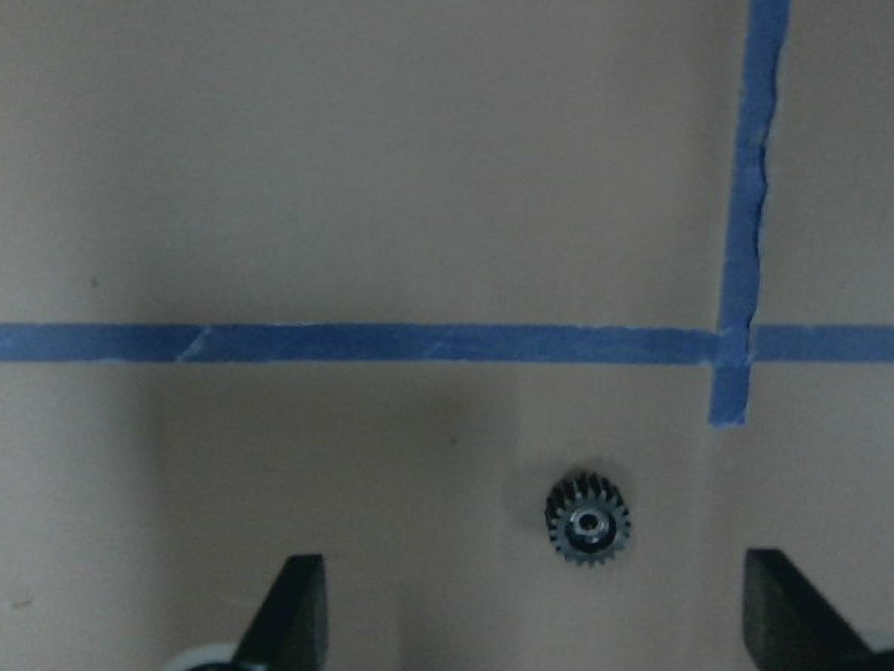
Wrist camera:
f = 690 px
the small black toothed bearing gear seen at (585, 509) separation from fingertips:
2.7 centimetres
